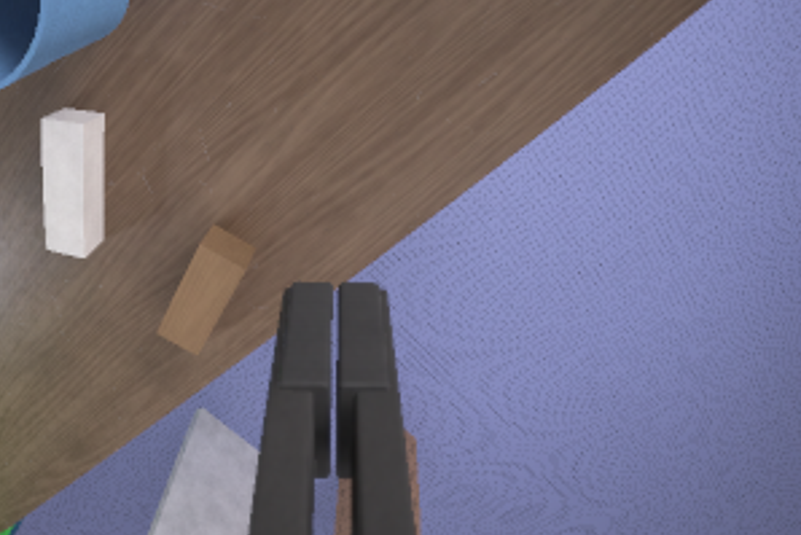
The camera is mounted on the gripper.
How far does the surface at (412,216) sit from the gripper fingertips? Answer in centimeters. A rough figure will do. 20 cm
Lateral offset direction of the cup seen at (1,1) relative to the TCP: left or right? left
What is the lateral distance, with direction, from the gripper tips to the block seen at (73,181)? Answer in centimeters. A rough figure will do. 15 cm to the left
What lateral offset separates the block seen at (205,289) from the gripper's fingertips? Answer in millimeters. 75 mm to the left
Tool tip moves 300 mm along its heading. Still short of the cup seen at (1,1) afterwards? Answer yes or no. no
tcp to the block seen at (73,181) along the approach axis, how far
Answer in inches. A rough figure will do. 7 in
